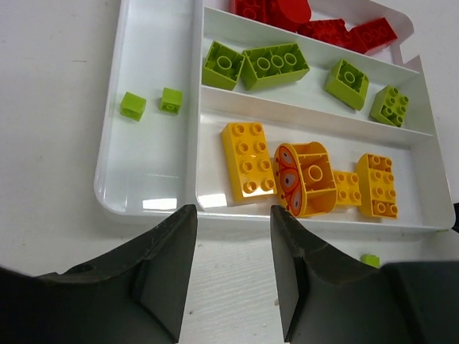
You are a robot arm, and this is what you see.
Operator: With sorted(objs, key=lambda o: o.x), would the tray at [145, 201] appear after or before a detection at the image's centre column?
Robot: before
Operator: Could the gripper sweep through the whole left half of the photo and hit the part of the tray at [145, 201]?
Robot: yes
